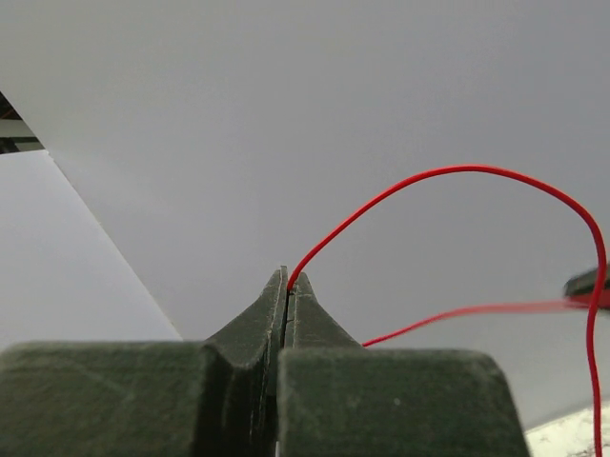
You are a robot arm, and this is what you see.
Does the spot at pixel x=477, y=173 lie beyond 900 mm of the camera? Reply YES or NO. NO
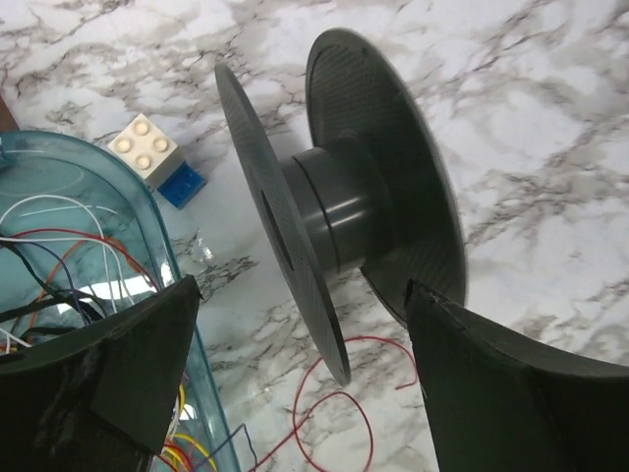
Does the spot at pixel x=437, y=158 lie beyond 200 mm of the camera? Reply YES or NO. NO
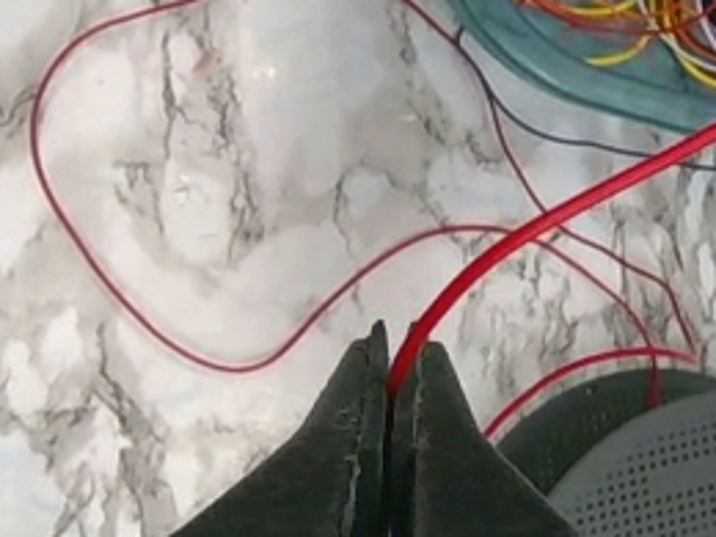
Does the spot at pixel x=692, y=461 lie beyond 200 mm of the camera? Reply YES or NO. YES
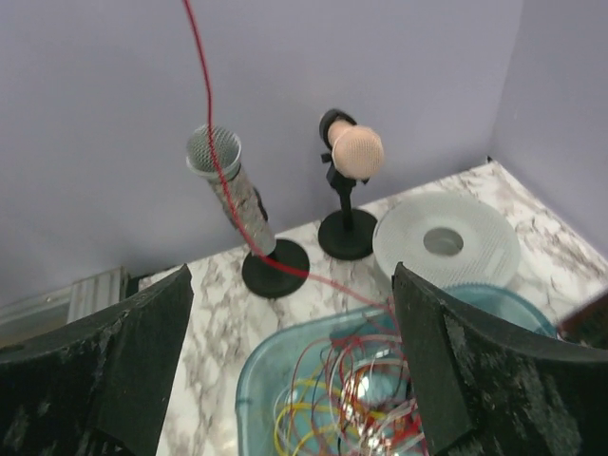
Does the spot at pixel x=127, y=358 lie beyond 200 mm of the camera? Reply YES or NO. NO
